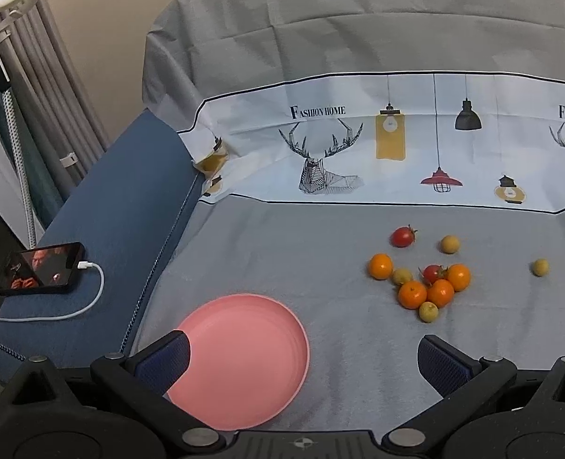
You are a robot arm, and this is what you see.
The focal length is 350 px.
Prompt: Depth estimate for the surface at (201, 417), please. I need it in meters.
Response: 0.384 meters

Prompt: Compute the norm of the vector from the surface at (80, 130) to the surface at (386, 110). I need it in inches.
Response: 35.3 inches

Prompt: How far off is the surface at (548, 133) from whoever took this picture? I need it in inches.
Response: 22.5 inches

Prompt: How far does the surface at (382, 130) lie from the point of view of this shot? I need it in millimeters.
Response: 687 millimeters

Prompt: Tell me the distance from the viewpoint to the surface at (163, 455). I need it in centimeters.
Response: 4.9 centimeters

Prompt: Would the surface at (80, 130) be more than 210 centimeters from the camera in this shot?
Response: nope

